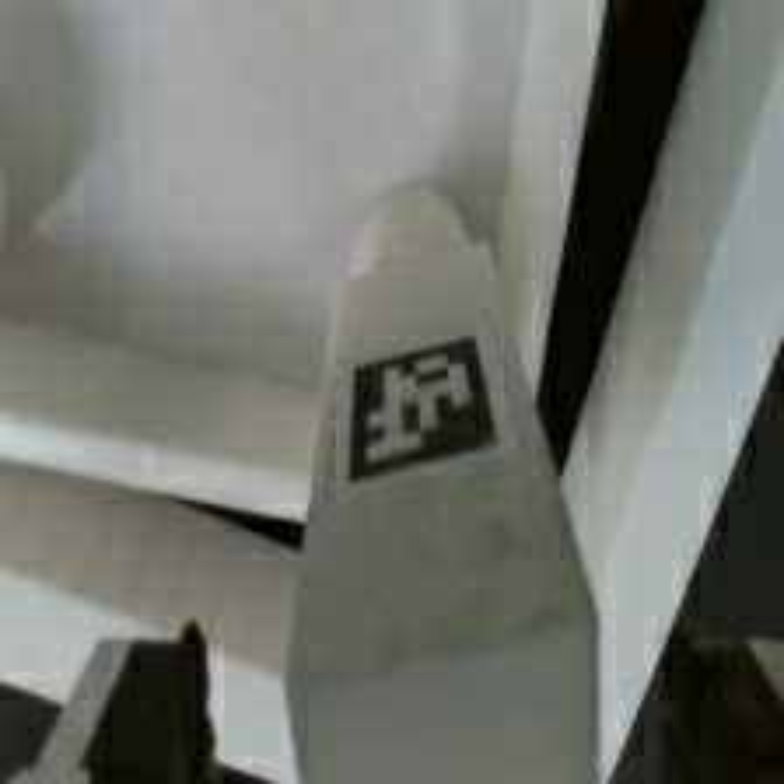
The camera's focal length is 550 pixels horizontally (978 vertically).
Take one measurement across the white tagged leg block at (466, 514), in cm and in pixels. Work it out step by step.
True span ≈ 2.9 cm
Edges: (309, 514), (565, 514)
Span in pixels = 565 − 309 = 256 px
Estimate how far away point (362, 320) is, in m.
0.095
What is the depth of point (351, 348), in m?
0.090
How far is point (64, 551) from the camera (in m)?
0.138
